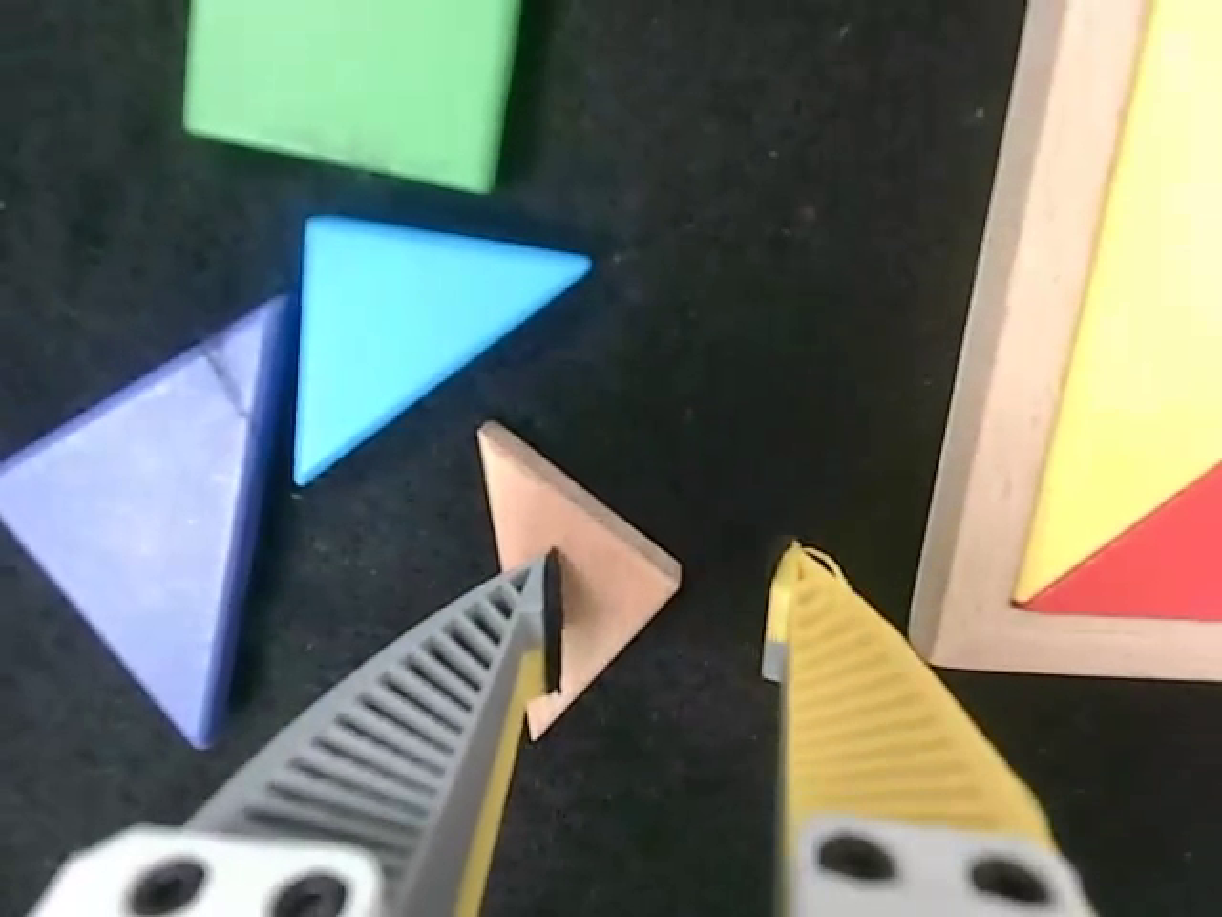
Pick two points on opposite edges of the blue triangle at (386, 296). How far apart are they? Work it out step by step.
Physical span ≈ 2.3 cm
Endpoints: (327, 217), (447, 377)
Span in pixels = √((447 - 327)² + (377 - 217)²) = 200 px
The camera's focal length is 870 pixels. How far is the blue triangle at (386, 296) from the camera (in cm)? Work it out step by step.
Distance from the camera = focal length × physical span / span in pixels = 870 × 2.3 / 200 = 10.0 cm
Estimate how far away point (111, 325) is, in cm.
11.2
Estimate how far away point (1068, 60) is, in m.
0.10
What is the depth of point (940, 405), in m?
0.12
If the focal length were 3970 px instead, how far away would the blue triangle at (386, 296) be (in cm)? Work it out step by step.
Distance from the camera = focal length × physical span / span in pixels = 3970 × 2.3 / 200 = 45.7 cm
